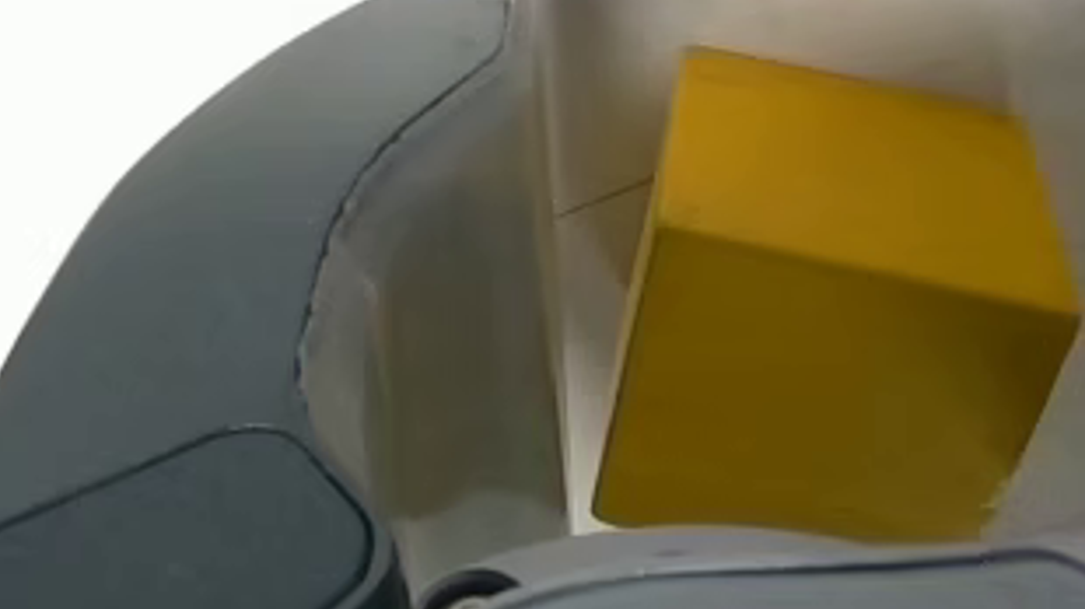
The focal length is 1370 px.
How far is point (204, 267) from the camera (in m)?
0.087
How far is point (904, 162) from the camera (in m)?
0.143
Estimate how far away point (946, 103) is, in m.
0.159
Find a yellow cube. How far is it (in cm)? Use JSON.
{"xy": [848, 292], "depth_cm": 12.5}
